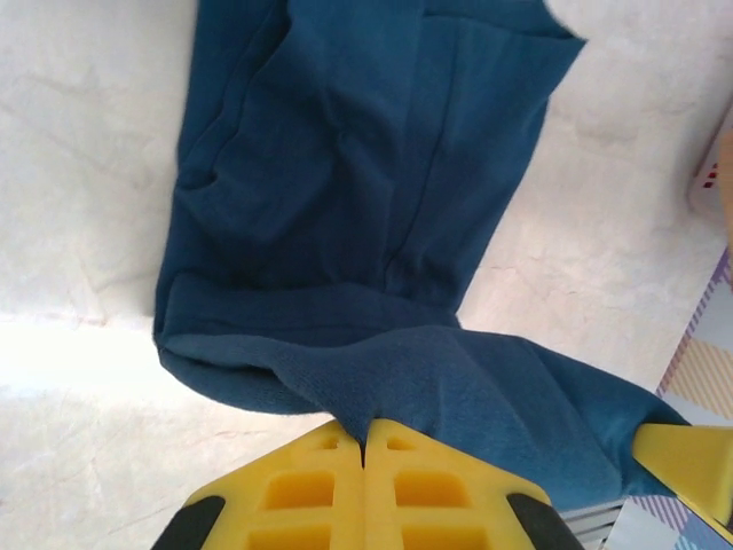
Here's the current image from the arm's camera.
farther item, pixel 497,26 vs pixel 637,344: pixel 637,344
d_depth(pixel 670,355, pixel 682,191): 0.126 m
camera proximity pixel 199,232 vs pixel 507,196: pixel 199,232
